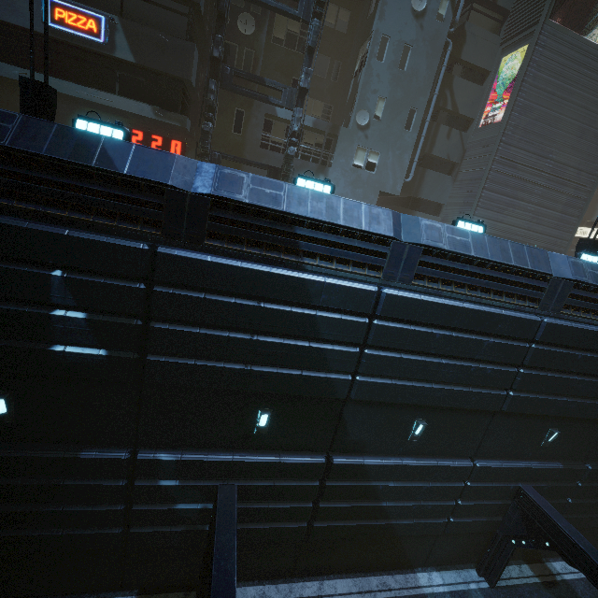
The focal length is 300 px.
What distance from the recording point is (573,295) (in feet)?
34.7

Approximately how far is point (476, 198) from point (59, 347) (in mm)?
23171

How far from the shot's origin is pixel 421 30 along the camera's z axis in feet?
58.4

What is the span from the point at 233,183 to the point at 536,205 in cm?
2326

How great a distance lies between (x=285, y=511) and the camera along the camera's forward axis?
1022cm

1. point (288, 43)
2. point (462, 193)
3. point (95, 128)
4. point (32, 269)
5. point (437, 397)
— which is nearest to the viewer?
point (32, 269)

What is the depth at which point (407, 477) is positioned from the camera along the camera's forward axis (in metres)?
10.9

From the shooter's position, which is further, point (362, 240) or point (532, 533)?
point (532, 533)

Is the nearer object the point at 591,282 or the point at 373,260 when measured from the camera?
the point at 373,260

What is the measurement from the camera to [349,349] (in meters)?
8.77

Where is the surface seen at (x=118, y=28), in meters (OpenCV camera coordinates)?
(-7.80, -11.68, 12.91)

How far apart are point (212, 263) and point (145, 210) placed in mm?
1951

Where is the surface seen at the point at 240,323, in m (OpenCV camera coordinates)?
(-1.54, 0.65, 7.87)

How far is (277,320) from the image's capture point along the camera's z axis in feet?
26.4

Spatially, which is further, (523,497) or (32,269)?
(523,497)

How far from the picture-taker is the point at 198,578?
1070 cm

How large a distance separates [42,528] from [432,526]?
1341 cm

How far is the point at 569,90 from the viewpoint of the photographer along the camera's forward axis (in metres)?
19.1

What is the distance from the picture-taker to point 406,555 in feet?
41.4

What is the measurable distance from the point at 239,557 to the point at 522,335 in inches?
493

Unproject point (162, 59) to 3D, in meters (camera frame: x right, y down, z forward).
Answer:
(-6.19, -10.83, 13.52)

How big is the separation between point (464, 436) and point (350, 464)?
4.53 metres

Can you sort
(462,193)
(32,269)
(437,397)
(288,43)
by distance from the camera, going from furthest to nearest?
(462,193)
(288,43)
(437,397)
(32,269)
